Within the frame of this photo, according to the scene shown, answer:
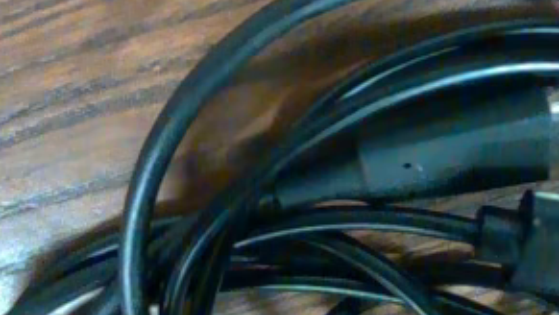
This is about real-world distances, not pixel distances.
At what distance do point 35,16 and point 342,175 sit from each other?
0.05 metres

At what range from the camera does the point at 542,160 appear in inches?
3.44

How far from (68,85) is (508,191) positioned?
0.07m

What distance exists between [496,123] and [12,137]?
2.86 inches

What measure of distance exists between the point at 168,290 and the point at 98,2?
0.143 feet

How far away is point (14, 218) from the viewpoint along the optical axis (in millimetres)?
102

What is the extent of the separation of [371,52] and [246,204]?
0.094ft

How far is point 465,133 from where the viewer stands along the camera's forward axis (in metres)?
0.09

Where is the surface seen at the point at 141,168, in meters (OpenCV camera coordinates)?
(-0.019, 0.001, 0.088)

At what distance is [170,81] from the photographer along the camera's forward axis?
0.307 ft

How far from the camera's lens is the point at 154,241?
3.84 inches

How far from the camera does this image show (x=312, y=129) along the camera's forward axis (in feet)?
0.29

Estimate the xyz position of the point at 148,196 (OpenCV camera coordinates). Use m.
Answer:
(-0.018, 0.006, 0.089)

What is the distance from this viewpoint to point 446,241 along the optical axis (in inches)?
3.86

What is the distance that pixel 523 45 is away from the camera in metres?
0.09

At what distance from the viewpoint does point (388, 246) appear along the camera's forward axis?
9.9cm

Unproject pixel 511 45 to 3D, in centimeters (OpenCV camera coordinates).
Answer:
(3.2, -1.6, 8.6)
